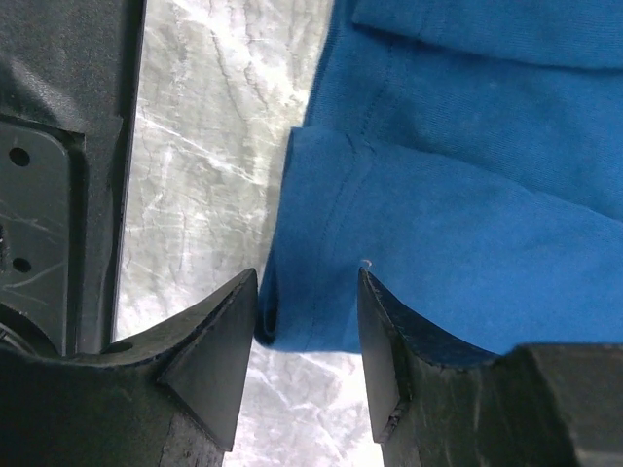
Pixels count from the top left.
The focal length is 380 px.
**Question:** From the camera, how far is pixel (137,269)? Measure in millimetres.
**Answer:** 151 millimetres.

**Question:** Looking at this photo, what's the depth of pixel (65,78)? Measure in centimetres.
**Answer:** 12.1 centimetres.

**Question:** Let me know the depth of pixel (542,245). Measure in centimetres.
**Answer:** 15.3 centimetres.

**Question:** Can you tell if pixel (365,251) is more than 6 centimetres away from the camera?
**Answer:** Yes.

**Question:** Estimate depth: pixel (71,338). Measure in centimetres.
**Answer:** 15.8 centimetres.

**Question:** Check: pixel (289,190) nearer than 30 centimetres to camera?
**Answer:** Yes.

